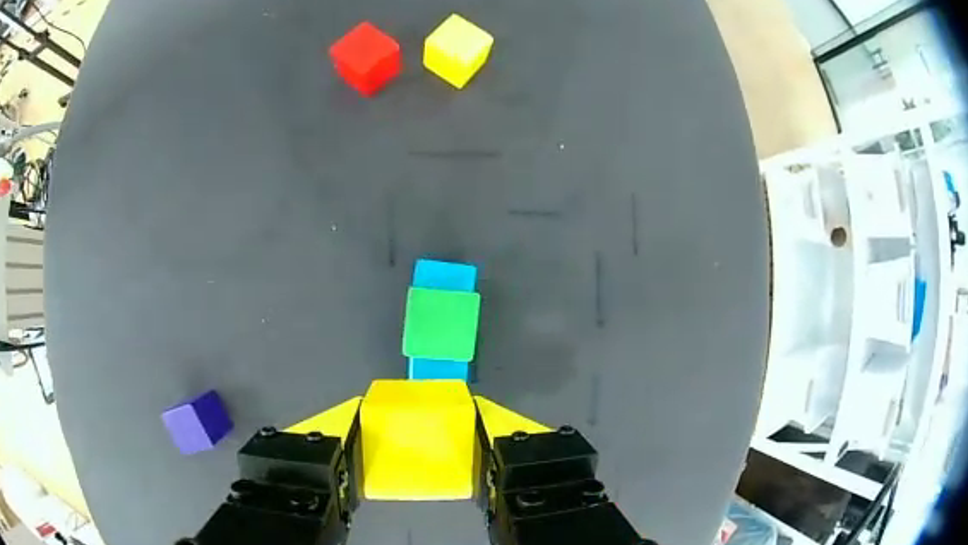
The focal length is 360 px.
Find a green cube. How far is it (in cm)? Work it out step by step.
Position in the image: (441, 317)
Endpoints: (404, 321), (477, 327)
Span in pixels = √((477 − 404)² + (327 − 321)²) = 73 px
Real span ≈ 3.0 cm
Distance from the camera = focal length × real span ÷ span in pixels = 360 × 3.0 ÷ 73 = 14.8 cm
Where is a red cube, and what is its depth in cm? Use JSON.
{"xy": [364, 55], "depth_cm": 17.8}
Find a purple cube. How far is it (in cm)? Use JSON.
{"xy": [197, 424], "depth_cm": 16.5}
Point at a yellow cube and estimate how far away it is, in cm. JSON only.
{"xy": [456, 50], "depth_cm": 18.2}
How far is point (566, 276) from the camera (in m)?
0.211
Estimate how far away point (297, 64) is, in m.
0.204
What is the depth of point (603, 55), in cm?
21.7
